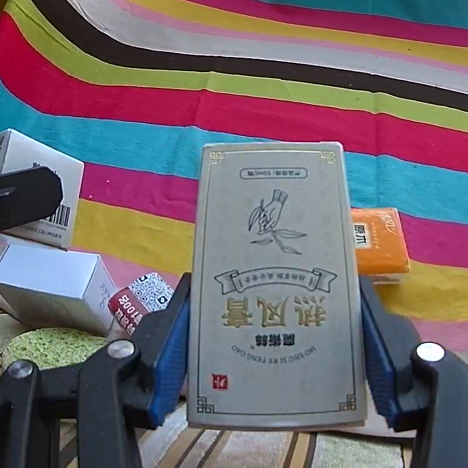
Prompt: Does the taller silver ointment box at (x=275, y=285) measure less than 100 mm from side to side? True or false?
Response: true

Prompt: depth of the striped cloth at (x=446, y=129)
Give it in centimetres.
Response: 35.0 cm

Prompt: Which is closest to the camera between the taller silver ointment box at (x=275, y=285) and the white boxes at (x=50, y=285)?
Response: the taller silver ointment box

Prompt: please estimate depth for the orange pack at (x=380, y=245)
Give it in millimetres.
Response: 223 mm

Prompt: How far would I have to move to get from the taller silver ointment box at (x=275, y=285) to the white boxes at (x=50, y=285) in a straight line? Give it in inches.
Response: 6.4 in

